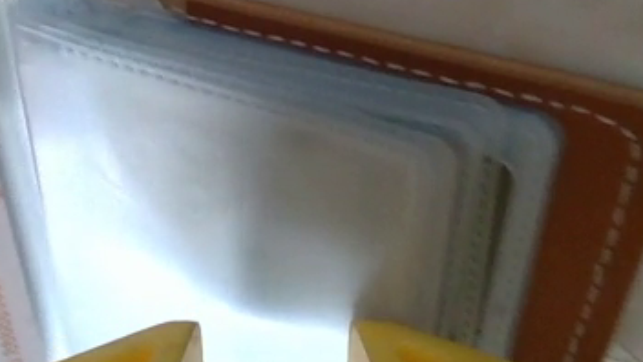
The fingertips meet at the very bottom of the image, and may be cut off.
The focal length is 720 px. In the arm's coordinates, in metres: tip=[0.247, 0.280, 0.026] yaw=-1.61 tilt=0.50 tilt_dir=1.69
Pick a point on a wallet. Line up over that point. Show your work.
Wallet: at (322, 170)
Going straight down, the gripper lands at: (291, 333)
Error right in the image ≈ 0.003 m
Error up in the image ≈ 0.029 m
Image right, in the arm's axes = (cos(yaw), sin(yaw)) = (cos(-1.61), sin(-1.61)) = (-0.039, -0.999)
Image up, in the arm's axes = (-sin(yaw), cos(yaw)) = (0.999, -0.039)
Move = error right × image right + error up × image up = 0.003 × (-0.039, -0.999) + 0.029 × (0.999, -0.039) = (0.029, -0.004) m
Goal = tip + move = (0.247, 0.280) + (0.029, -0.004) = (0.276, 0.276) m
Length of the move = √(0.029² + (-0.004)²) = 0.029 m
Lined up to begin with (within 0.02 m)? 0.029 ≥ 0.02, so no
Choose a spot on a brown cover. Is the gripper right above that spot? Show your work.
Brown cover: at (623, 143)
Going straight down, the gripper lands at: (291, 333)
Error right in the image ≈ 0.032 m
Error up in the image ≈ 0.034 m
Image right, in the arm's axes = (cos(yaw), sin(yaw)) = (cos(-1.61), sin(-1.61)) = (-0.039, -0.999)
Image up, in the arm's axes = (-sin(yaw), cos(yaw)) = (0.999, -0.039)
Move = error right × image right + error up × image up = 0.032 × (-0.039, -0.999) + 0.034 × (0.999, -0.039) = (0.033, -0.033) m
Goal = tip + move = (0.247, 0.280) + (0.033, -0.033) = (0.280, 0.247) m
Length of the move = √(0.033² + (-0.033)²) = 0.047 m
Lined up (within 0.02 m)? 0.047 ≥ 0.02, so no
